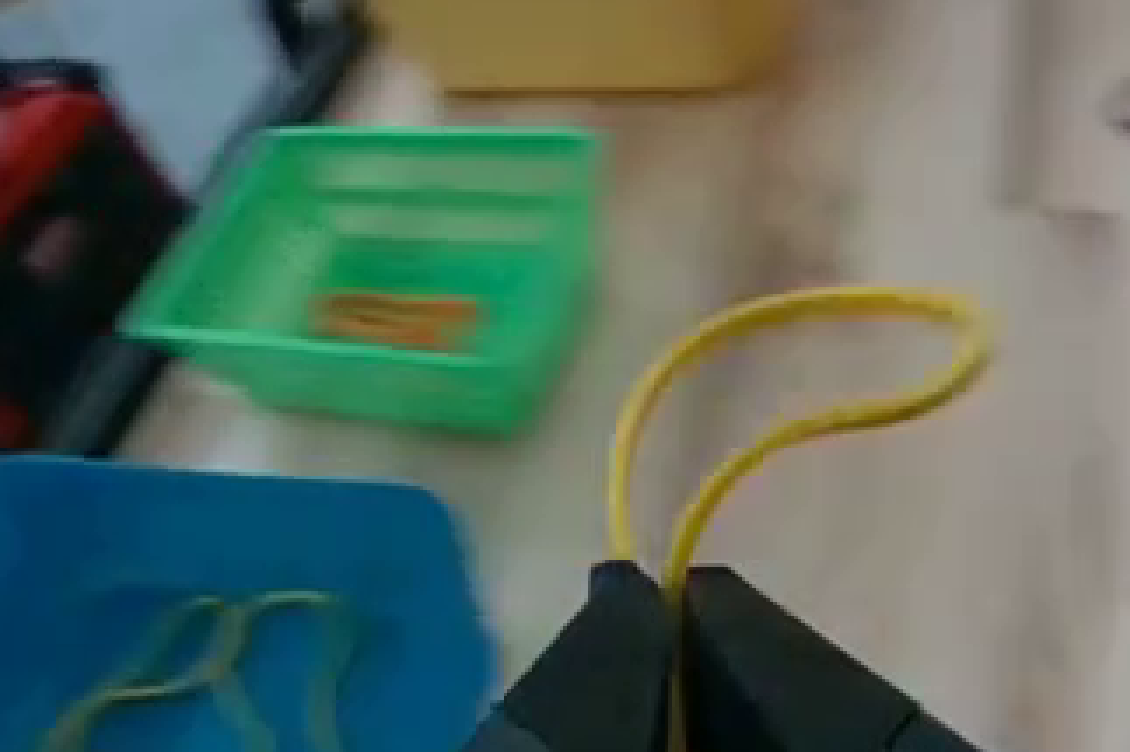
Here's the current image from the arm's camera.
Prompt: The green basket at <362, 211> stays where it is. Does the blue basket at <64, 550> need to be moved left or right to reach it?
Response: Right

Prompt: The green basket at <362, 211> wider than 0.07 metres? (Y/N)
Response: Y

Prompt: Compared to the blue basket at <64, 550>, which way vertically is the green basket at <362, 211> in the image, down or up?
Response: Up

